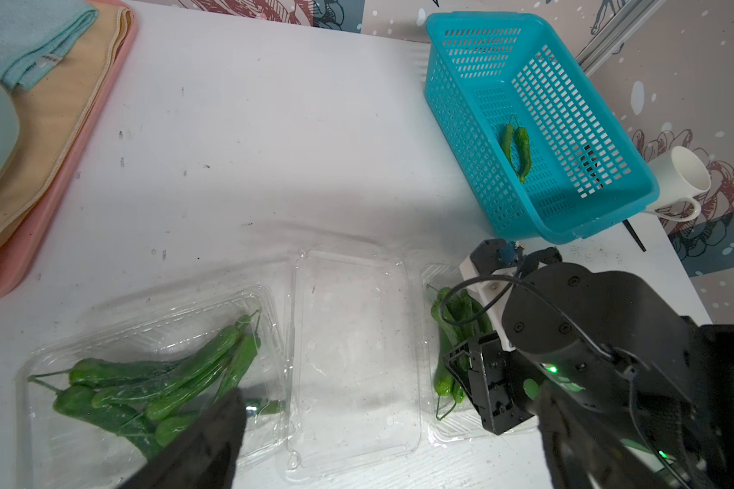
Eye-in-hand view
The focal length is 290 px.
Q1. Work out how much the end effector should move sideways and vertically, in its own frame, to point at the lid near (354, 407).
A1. 1.3 inches left, 8.0 inches down

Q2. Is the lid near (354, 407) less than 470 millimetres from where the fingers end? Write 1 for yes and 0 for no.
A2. 1

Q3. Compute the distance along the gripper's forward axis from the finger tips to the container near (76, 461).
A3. Approximately 2.8 inches

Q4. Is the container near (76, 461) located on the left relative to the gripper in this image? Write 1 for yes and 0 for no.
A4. 1

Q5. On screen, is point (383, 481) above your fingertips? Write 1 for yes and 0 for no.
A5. 0

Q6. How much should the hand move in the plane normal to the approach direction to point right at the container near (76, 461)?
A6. 9.9 inches left, 6.8 inches down

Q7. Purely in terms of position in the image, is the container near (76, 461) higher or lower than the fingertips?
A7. Lower

